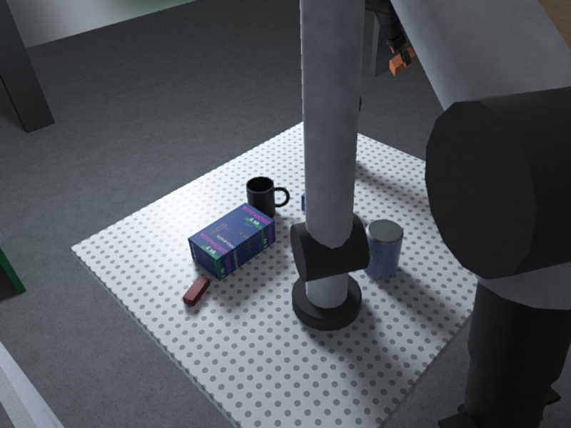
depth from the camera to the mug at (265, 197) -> The depth is 1062 mm.
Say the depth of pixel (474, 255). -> The camera is 271 mm from pixel (474, 255).
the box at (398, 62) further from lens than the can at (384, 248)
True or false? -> true
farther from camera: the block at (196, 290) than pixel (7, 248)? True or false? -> false
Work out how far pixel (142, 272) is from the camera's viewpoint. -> Close to 990 mm.
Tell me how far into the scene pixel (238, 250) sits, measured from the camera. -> Approximately 959 mm.
